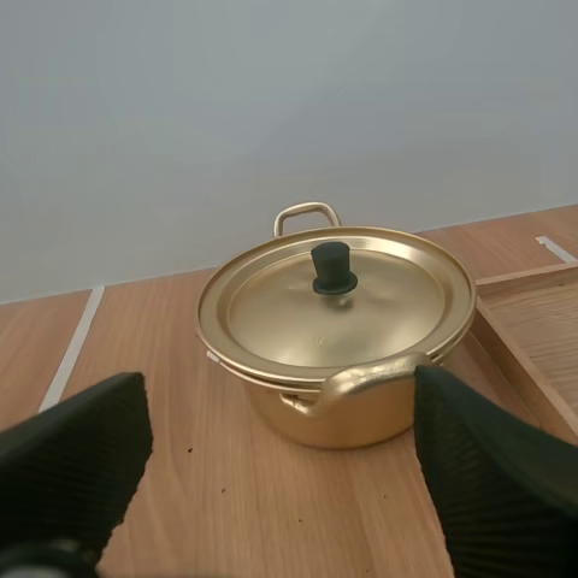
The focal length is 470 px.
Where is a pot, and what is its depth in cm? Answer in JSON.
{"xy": [359, 416], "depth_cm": 24.9}
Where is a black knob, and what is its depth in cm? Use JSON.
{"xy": [332, 267], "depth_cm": 27.7}
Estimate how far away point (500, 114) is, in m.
0.470
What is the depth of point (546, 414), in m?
0.273
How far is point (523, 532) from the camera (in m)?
0.065
